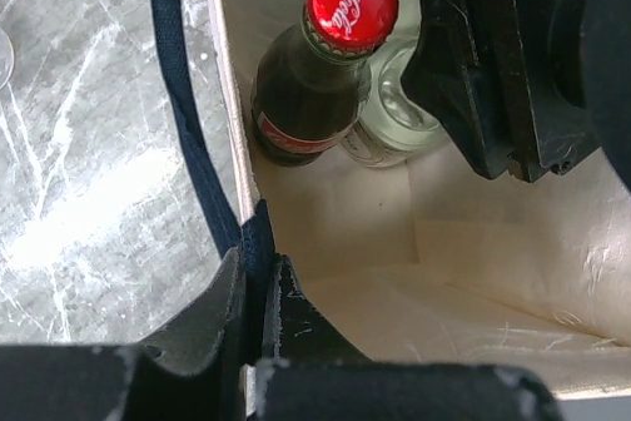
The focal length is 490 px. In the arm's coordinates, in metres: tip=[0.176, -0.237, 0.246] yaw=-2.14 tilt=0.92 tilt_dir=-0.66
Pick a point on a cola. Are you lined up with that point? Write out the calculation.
Cola: at (307, 88)
Where the gripper would land if lowered vertically: (243, 238)
Offset right in the image ≈ 0.018 m
Offset up in the image ≈ 0.065 m
Image right, in the arm's axes = (cos(yaw), sin(yaw)) = (cos(-2.14), sin(-2.14)) = (-0.539, -0.842)
Image up, in the arm's axes = (-sin(yaw), cos(yaw)) = (0.842, -0.539)
Move = offset right × image right + offset up × image up = 0.018 × (-0.539, -0.842) + 0.065 × (0.842, -0.539) = (0.045, -0.050) m
Goal = tip + move = (0.176, -0.237) + (0.045, -0.050) = (0.221, -0.287) m
Length of the move = √(0.045² + (-0.050)²) = 0.067 m
Lined up (within 0.02 m)? 0.067 ≥ 0.02, so no
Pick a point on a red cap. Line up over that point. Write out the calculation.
Red cap: at (352, 6)
Where the gripper would land if lowered vertically: (243, 238)
Offset right in the image ≈ 0.023 m
Offset up in the image ≈ 0.075 m
Image right, in the arm's axes = (cos(yaw), sin(yaw)) = (cos(-2.14), sin(-2.14)) = (-0.539, -0.842)
Image up, in the arm's axes = (-sin(yaw), cos(yaw)) = (0.842, -0.539)
Move = offset right × image right + offset up × image up = 0.023 × (-0.539, -0.842) + 0.075 × (0.842, -0.539) = (0.051, -0.060) m
Goal = tip + move = (0.176, -0.237) + (0.051, -0.060) = (0.227, -0.297) m
Length of the move = √(0.051² + (-0.060)²) = 0.079 m
Lined up before the move (within 0.02 m)? 0.079 ≥ 0.02, so no
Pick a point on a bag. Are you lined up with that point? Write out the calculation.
Bag: at (487, 277)
Where the gripper would land if lowered vertically: (243, 238)
Offset right in the image ≈ 0.132 m
Offset up in the image ≈ -0.017 m
Image right, in the arm's axes = (cos(yaw), sin(yaw)) = (cos(-2.14), sin(-2.14)) = (-0.539, -0.842)
Image up, in the arm's axes = (-sin(yaw), cos(yaw)) = (0.842, -0.539)
Move = offset right × image right + offset up × image up = 0.132 × (-0.539, -0.842) + (-0.017) × (0.842, -0.539) = (-0.085, -0.102) m
Goal = tip + move = (0.176, -0.237) + (-0.085, -0.102) = (0.091, -0.339) m
Length of the move = √((-0.085)² + (-0.102)²) = 0.133 m
Lined up (within 0.02 m)? 0.133 ≥ 0.02, so no
